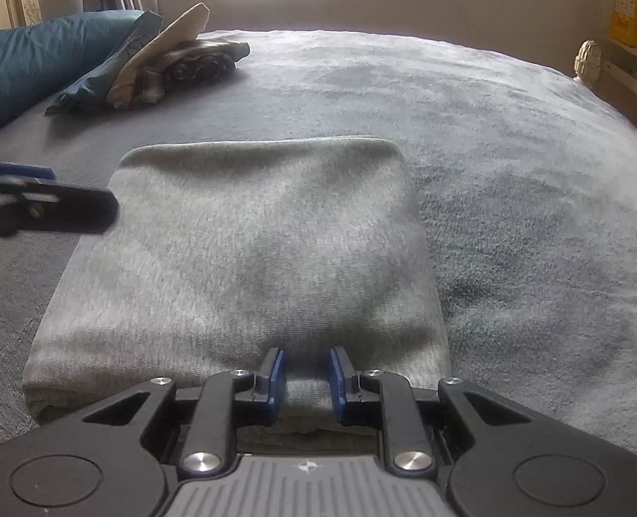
Which is closest to the camera between point (41, 38) and point (447, 239)?
Point (447, 239).
how far past point (573, 368) is point (550, 217), depth-wise
102 mm.
Please report the distance between the lens and point (146, 115).
446 mm.
What's the extra depth of point (546, 16) beyond point (105, 304)?
852 mm.
